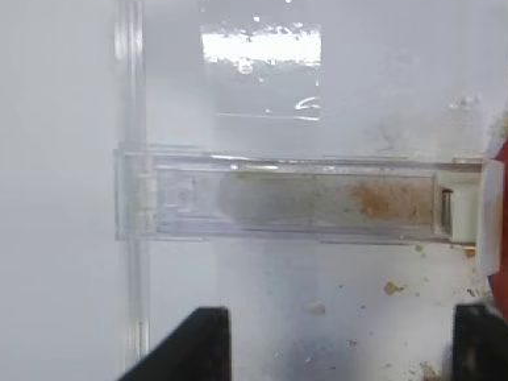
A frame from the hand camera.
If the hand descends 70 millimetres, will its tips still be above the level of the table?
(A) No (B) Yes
(B)

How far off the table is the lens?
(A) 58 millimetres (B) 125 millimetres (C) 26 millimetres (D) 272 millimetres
(D)

